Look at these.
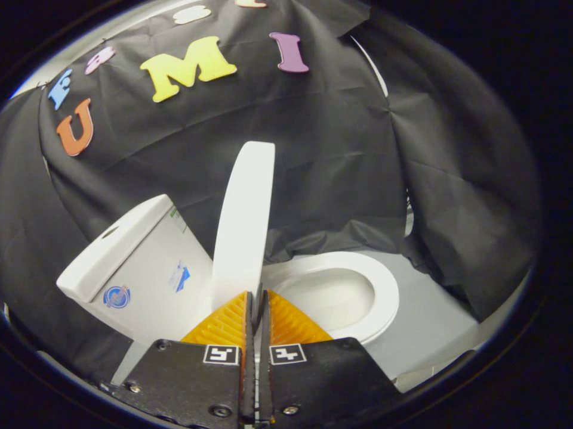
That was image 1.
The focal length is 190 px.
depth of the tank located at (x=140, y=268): The camera is 25.3 cm from the tank located at (x=140, y=268).
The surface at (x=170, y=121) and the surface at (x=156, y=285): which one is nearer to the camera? I'd say the surface at (x=156, y=285).
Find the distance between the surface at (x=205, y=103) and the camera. 66.1 cm or so.
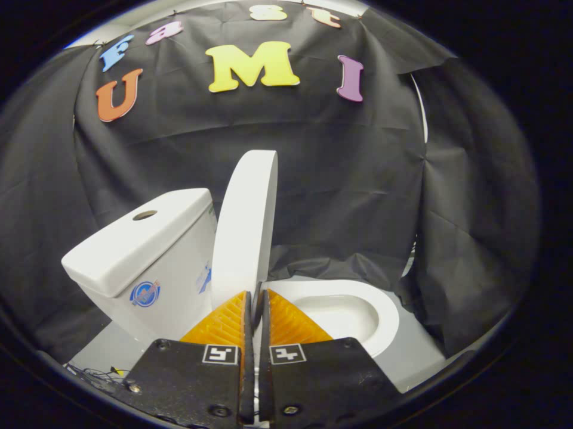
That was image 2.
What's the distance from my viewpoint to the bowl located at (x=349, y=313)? I'd estimate 50.4 cm.
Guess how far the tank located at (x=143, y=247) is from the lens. It's 19.1 cm away.
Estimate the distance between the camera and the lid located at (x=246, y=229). Approximately 14.0 cm.
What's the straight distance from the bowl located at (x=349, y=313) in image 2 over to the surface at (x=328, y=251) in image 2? That's roughly 67.3 cm.
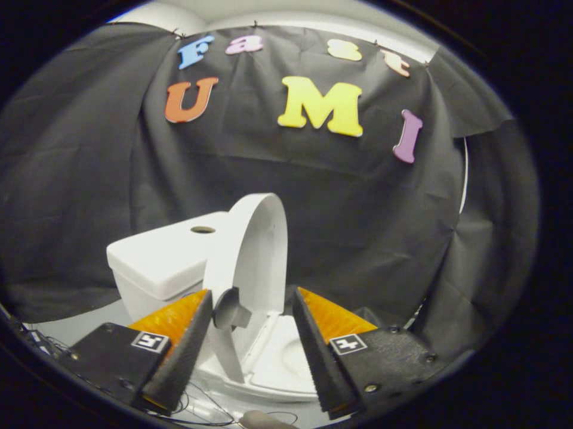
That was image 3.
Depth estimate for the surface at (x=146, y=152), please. Somewhere near 91.3 cm.
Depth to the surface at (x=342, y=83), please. Approximately 72.0 cm.
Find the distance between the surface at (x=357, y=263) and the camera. Looks like 99.9 cm.
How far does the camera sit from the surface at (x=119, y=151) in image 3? 74.0 cm from the camera.
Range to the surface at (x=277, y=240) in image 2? Roughly 112.2 cm from the viewpoint.
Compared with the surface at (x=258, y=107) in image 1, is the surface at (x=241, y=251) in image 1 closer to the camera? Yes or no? yes
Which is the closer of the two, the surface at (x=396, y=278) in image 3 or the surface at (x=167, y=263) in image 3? The surface at (x=167, y=263) in image 3 is the nearer one.
